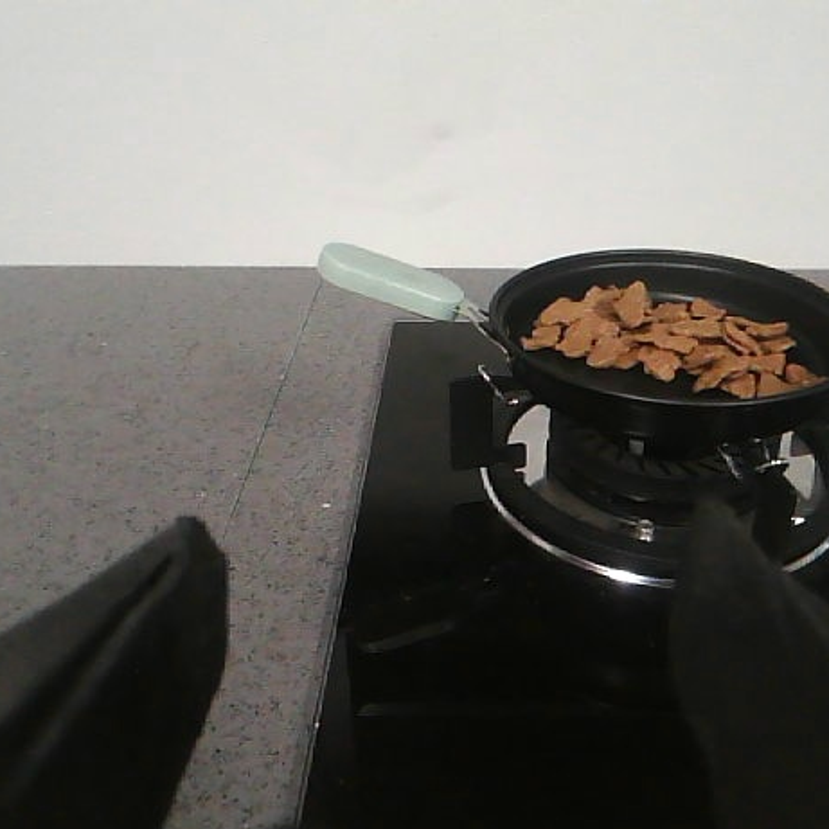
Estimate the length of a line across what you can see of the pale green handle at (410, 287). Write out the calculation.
True size ≈ 6.4 cm
Endpoints: (319, 257), (460, 304)
Apparent size = √((460 − 319)² + (304 − 257)²) = 149 px
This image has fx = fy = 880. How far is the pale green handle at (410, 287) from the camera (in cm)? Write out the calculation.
Depth = focal length × true size ÷ apparent size = 880 × 6.4 ÷ 149 = 37.8 cm
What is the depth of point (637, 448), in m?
0.394
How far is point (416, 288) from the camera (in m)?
0.376
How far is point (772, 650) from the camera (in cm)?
9.2
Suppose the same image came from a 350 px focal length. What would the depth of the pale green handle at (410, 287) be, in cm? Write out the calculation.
Depth = focal length × true size ÷ apparent size = 350 × 6.4 ÷ 149 = 15.0 cm
